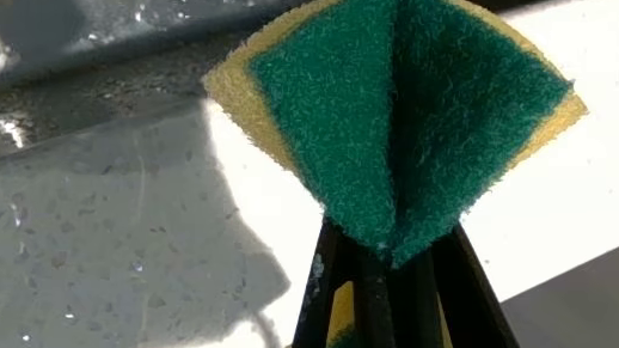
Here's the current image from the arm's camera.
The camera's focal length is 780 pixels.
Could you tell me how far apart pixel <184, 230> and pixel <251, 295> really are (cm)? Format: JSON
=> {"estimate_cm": 3.0}
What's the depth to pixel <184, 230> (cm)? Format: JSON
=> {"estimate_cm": 22.3}
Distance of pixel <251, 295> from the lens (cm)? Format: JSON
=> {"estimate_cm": 23.3}
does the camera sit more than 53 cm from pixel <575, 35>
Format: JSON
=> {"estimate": false}
